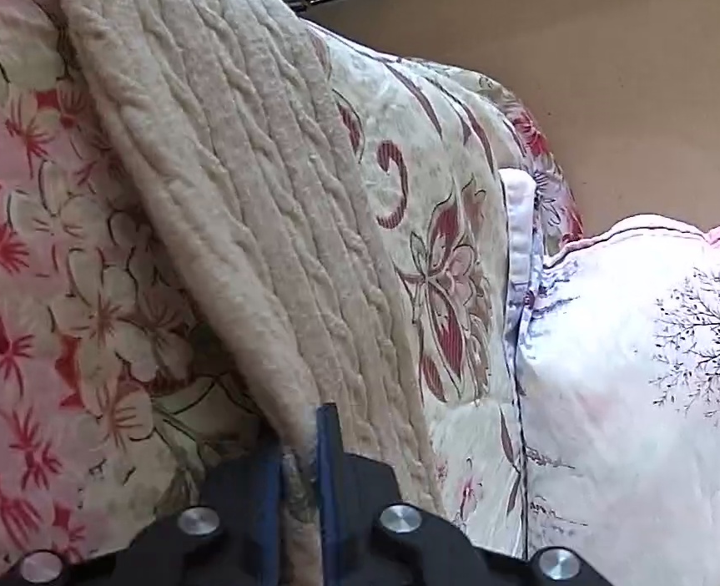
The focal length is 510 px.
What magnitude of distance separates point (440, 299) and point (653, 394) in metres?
0.145

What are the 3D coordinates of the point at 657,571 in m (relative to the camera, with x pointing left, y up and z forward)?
(-0.191, -0.170, 0.246)

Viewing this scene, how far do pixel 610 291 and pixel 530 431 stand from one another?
0.320ft

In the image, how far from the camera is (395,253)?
204 millimetres

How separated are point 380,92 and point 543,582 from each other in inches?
7.45

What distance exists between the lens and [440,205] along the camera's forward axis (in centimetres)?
23.8

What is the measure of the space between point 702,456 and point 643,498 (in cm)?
4.4

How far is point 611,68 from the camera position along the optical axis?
385mm

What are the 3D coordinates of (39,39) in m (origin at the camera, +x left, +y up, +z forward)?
(0.070, 0.058, 0.088)

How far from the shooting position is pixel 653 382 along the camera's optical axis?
0.847 ft

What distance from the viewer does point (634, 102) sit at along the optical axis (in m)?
0.384

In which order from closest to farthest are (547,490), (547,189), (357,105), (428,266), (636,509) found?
(357,105) < (428,266) < (636,509) < (547,490) < (547,189)

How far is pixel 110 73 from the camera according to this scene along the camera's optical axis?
9.4 centimetres

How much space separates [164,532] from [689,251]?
0.328 metres

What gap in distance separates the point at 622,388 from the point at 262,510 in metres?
0.248

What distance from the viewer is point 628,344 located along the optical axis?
0.886 ft

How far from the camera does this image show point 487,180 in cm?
28.6

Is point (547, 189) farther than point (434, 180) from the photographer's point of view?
Yes

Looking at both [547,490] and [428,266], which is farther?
[547,490]

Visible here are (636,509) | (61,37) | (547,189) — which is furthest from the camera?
(547,189)

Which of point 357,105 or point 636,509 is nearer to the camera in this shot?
point 357,105

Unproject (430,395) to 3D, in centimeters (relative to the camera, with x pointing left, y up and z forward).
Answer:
(-3.2, -4.6, 22.7)

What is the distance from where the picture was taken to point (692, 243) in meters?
0.286
